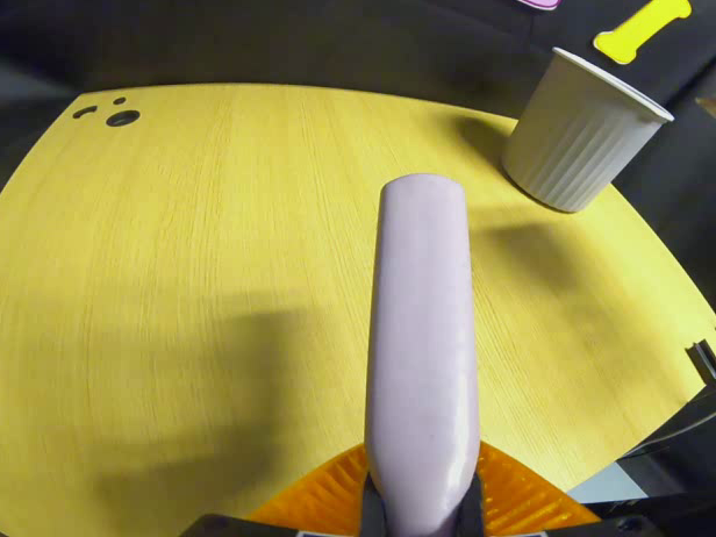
Query: Give me the depth of the spot at pixel (x=571, y=290). (Unit: inches) Roughly is fine.
Result: 16
Query: distance camera the spot at pixel (x=707, y=342)
(Unit: inches) Roughly is fine.
Result: 15
Query: I want to know how far the spot at pixel (x=516, y=306) is from the camera. (Unit: inches) Roughly is fine.
Result: 15
Query: What is the direct line distance between the spot at pixel (x=156, y=44) and the spot at pixel (x=570, y=50) (inches)? Roughly is fine.
Result: 32
Query: Can you tell how far the spot at pixel (x=396, y=507) is from the camera (inches)? Roughly is fine.
Result: 4
Query: Estimate depth: the spot at pixel (x=156, y=44). (Unit: inches) Roughly is fine.
Result: 18
